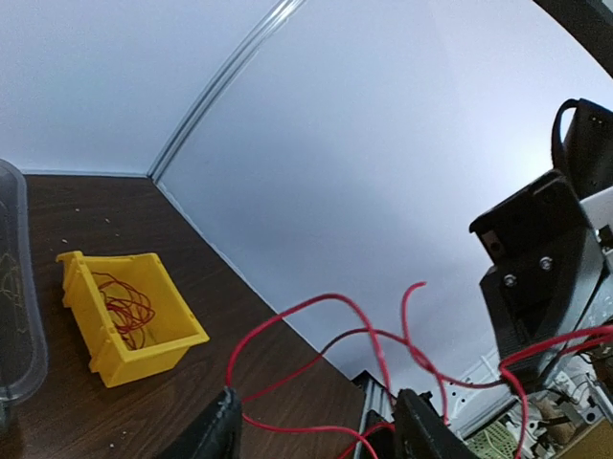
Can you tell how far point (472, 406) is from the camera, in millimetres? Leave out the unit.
640
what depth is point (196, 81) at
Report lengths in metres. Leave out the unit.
0.637
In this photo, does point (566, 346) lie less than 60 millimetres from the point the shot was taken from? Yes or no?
no
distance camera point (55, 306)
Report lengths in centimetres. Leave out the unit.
28.7
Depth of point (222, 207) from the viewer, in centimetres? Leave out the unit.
72.7
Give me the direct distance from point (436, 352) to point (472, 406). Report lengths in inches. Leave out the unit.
7.3
